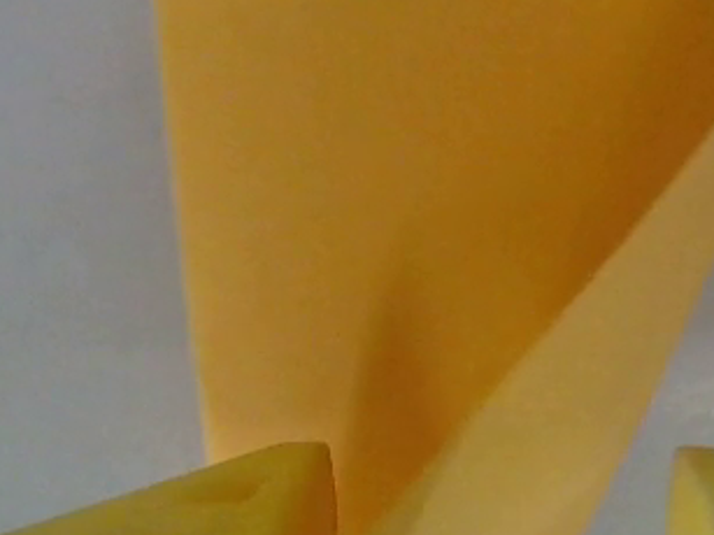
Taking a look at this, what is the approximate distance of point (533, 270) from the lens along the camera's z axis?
0.106m

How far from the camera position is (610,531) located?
122 millimetres

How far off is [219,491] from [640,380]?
0.172ft

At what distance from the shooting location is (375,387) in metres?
0.113

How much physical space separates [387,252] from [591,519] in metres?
0.047

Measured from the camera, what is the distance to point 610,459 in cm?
11.5

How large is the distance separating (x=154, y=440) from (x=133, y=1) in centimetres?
5.5

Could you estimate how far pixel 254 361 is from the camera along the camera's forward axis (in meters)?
0.115

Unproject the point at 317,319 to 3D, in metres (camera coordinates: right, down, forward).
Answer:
(-0.004, 0.006, 0.112)

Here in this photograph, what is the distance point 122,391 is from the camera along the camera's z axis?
0.122 meters

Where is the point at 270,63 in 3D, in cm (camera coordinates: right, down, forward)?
(-0.9, -2.3, 10.2)

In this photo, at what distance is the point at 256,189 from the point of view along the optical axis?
108 millimetres

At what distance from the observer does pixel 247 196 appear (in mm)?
108

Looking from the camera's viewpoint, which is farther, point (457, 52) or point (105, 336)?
point (105, 336)

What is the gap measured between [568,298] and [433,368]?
0.018 meters

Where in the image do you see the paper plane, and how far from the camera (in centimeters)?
[475,73], 9.9 centimeters

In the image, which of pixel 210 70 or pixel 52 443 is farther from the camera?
pixel 52 443
